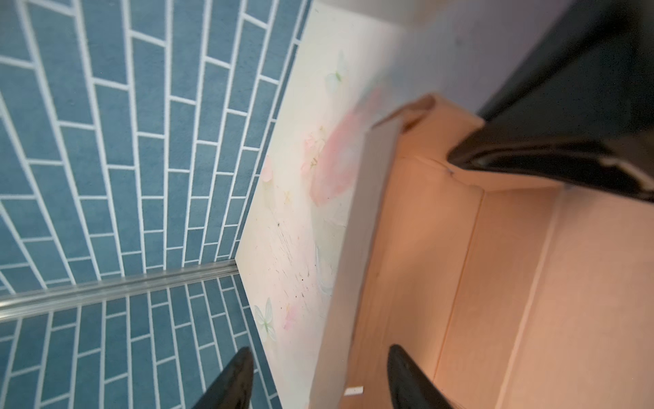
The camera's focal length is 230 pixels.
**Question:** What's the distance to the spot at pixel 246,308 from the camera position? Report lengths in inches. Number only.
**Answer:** 25.7

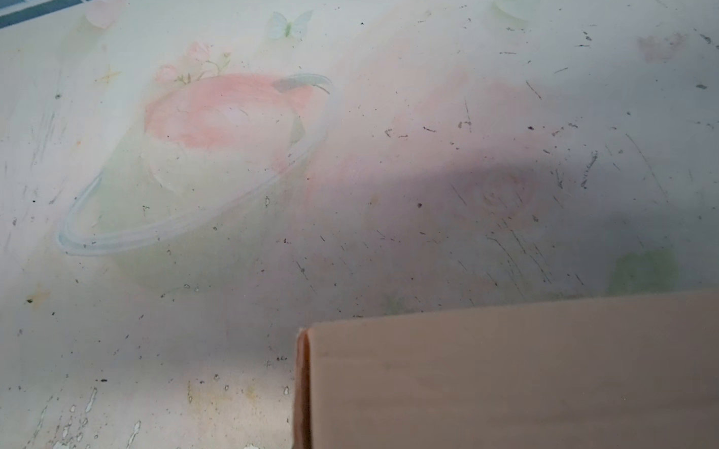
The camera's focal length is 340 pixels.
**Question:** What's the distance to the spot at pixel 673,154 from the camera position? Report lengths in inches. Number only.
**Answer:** 10.1

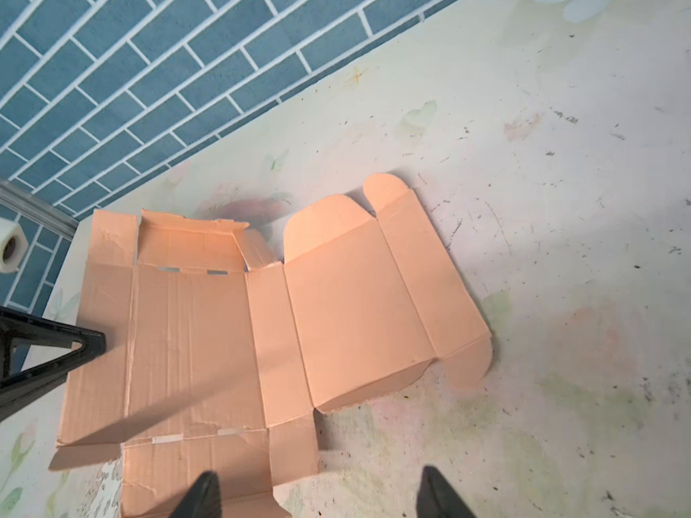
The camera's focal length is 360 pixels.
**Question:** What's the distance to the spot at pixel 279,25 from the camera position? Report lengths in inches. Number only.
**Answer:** 18.8

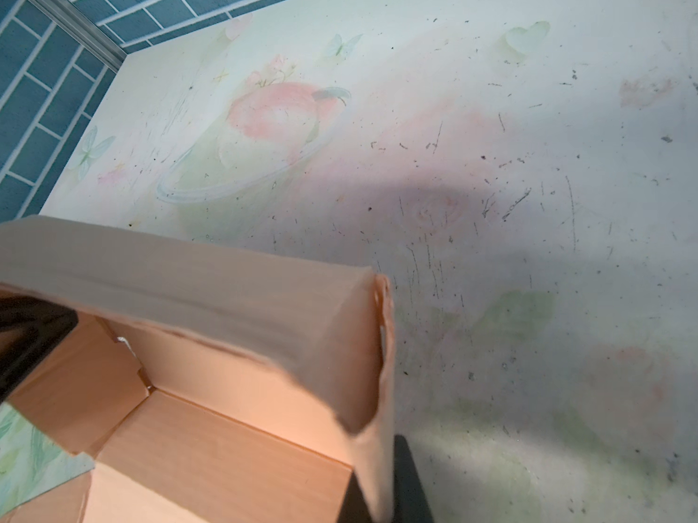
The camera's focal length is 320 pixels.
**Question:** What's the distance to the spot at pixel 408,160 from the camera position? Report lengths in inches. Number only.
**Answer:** 10.5

